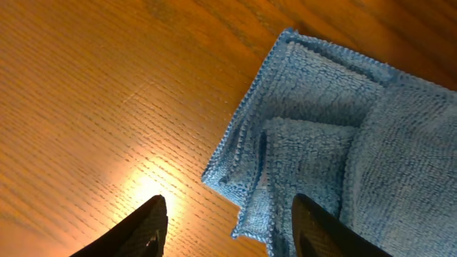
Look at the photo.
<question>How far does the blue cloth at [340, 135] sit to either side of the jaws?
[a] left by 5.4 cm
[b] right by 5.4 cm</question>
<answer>[b]</answer>
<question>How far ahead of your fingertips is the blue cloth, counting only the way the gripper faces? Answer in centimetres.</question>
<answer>2.7 cm</answer>
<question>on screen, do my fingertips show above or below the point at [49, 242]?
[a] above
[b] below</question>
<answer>[a]</answer>
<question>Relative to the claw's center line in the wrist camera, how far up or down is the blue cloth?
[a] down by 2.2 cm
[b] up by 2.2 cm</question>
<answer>[b]</answer>
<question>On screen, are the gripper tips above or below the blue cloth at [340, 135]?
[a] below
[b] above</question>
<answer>[a]</answer>
